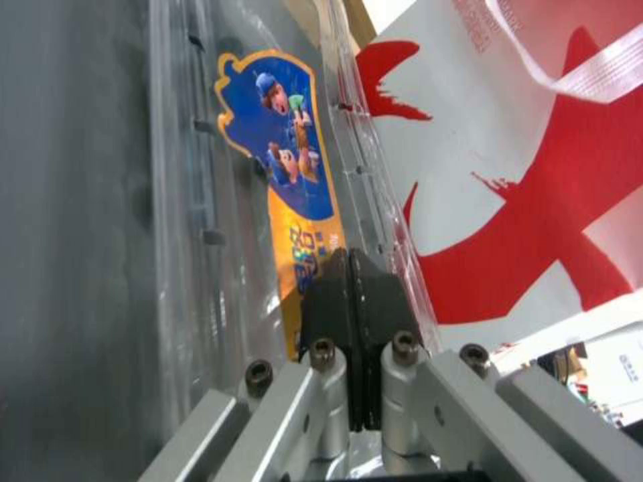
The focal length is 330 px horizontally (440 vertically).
Camera-to-spot at (637,54) range? In centimetres, please. Round it.
Answer: 18 cm
how far away is the spot at (125,58) from the camera in this shot
In centimetres, please. Round it.
Answer: 15 cm
Please tell me the depth of the spot at (87,185) as seen from the camera. In centimetres, please. Round it.
Answer: 11 cm
does the camera sit more than 15 cm from the spot at (546,112)
Answer: yes
Looking at this photo, what's the depth of the spot at (358,268)? In centimetres, please. Round it.
Answer: 13 cm
which one closer to camera, the spot at (429,39) or the spot at (469,266)?
Answer: the spot at (469,266)
If you stretched a string from the spot at (125,58) straight to the spot at (429,39), how long would it be? In centimetres, please. Round it.
Answer: 28 cm
